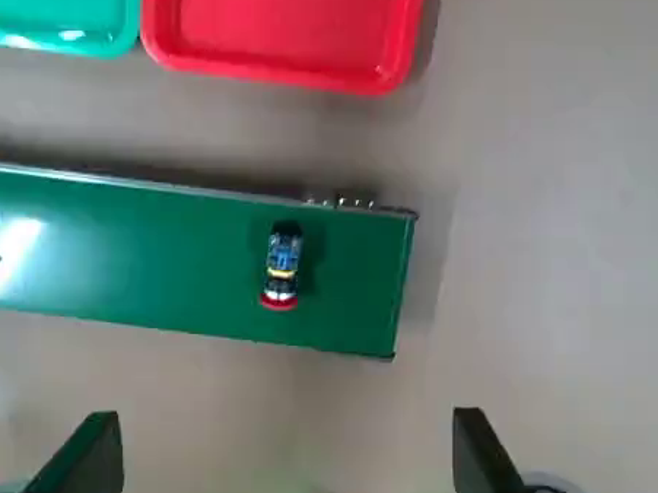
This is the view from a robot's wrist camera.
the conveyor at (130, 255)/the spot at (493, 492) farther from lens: The conveyor at (130, 255).
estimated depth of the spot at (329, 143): 0.591 m.
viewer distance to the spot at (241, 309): 0.580 m.
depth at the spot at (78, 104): 0.583 m.
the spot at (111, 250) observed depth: 0.563 m.
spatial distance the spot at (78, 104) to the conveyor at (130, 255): 0.174 m.
